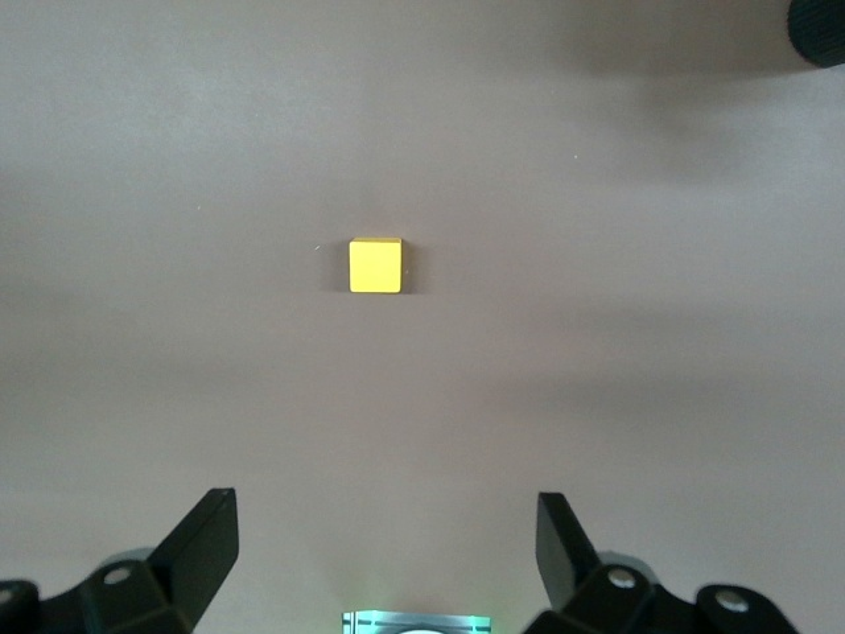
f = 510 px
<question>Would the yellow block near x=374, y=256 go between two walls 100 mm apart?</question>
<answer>Yes</answer>
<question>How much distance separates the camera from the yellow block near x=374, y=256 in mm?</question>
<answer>497 mm</answer>
